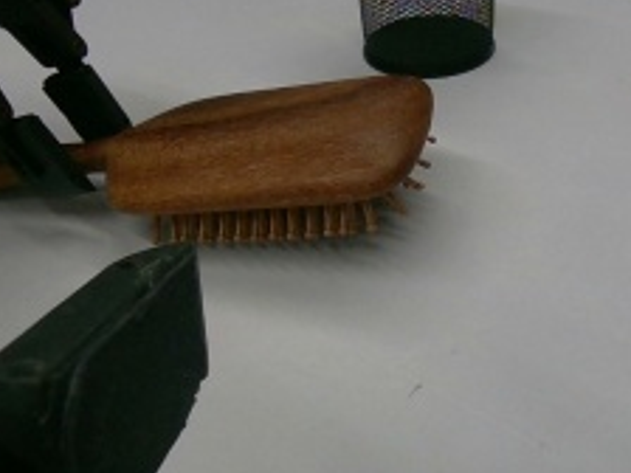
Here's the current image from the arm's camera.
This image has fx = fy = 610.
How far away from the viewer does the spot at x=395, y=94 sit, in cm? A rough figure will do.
roughly 23 cm
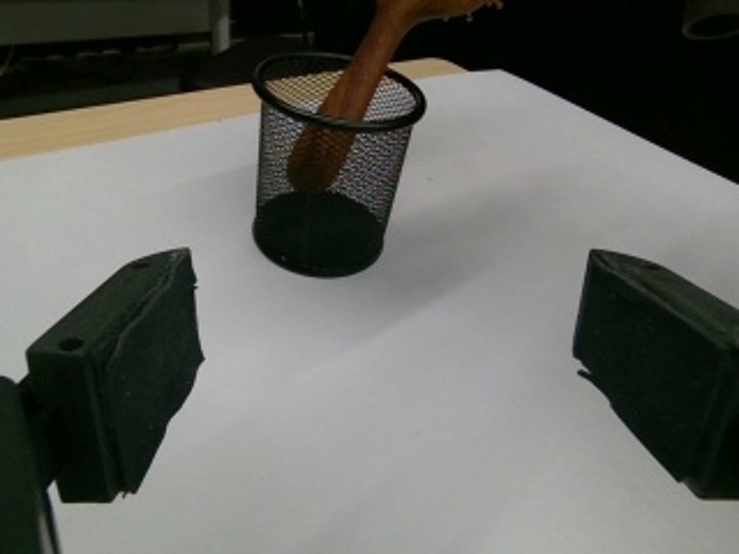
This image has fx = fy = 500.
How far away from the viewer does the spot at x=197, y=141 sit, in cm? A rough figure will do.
roughly 38 cm
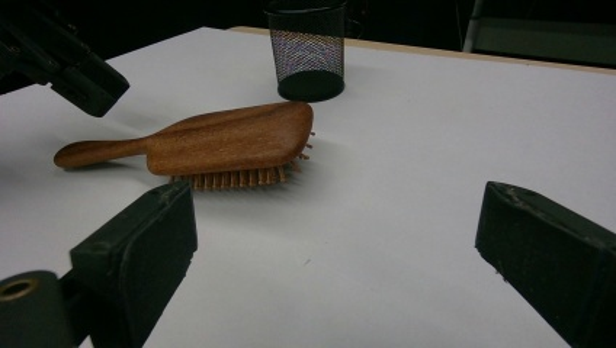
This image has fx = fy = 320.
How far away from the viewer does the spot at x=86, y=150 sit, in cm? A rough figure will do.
roughly 27 cm
